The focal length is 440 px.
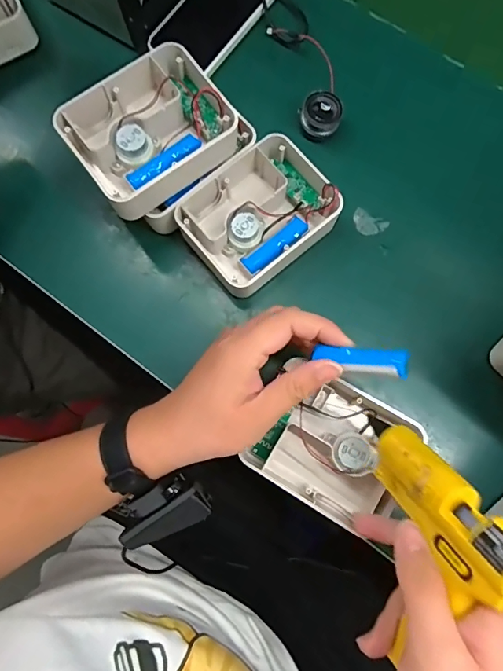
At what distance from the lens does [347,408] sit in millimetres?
381

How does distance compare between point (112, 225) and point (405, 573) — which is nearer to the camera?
point (405, 573)

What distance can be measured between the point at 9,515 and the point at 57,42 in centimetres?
50.0

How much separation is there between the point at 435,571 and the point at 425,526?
0.026 metres

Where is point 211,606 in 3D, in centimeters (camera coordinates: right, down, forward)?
(-3.8, 25.7, 42.0)

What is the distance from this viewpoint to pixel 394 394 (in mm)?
404

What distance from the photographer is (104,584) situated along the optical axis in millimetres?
402

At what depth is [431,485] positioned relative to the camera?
0.867 ft

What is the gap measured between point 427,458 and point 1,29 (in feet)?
1.796

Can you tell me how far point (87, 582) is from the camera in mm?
399

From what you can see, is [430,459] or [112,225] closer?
[430,459]

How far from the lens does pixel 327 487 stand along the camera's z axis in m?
0.379

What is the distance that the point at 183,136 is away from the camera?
1.241 ft

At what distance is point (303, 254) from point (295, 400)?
16.5 centimetres

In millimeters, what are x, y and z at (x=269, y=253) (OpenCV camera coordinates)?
(16, -73, 392)

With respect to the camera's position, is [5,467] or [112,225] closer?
[5,467]

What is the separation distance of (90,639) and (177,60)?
446 millimetres

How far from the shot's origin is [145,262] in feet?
1.426

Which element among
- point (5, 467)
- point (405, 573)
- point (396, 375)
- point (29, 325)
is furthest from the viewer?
point (29, 325)

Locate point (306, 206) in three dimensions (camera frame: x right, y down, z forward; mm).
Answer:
(50, -118, 404)

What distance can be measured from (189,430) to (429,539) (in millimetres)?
165

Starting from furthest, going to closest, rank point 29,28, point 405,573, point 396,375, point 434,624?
point 29,28
point 396,375
point 405,573
point 434,624

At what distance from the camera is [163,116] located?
1.236 ft
